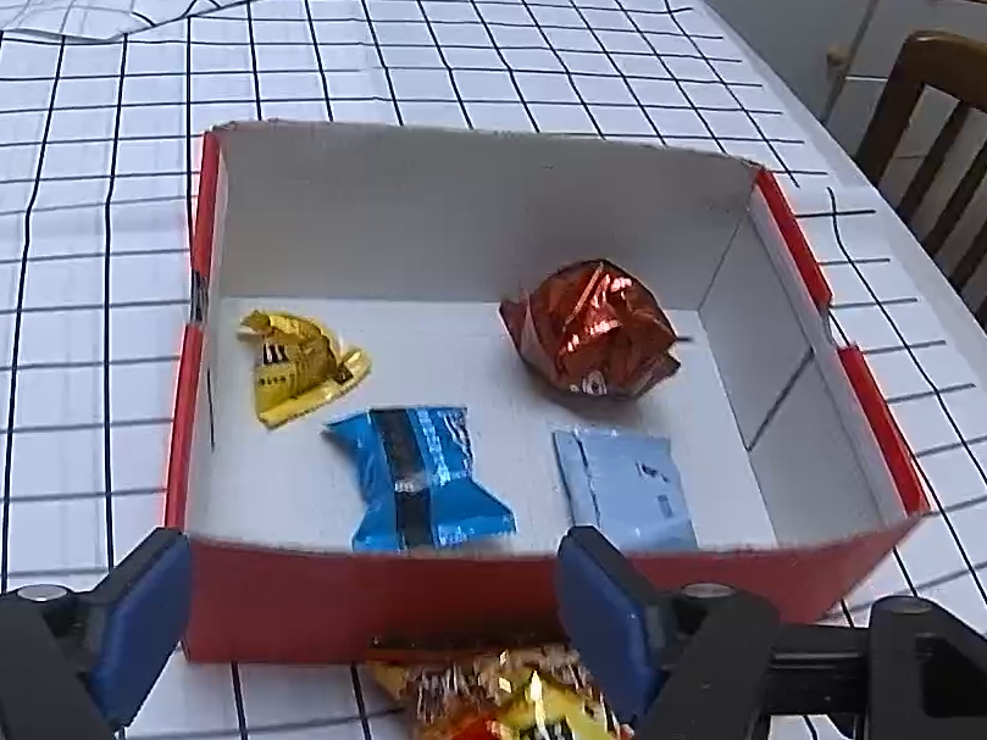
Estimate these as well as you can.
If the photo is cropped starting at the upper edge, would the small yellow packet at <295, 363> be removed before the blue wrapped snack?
Yes
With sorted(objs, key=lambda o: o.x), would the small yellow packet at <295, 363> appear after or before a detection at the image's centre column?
Before
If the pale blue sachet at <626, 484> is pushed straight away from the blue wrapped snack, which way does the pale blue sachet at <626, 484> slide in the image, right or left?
Right
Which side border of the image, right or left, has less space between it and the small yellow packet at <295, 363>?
Left
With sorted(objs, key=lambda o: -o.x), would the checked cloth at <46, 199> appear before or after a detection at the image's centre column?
After
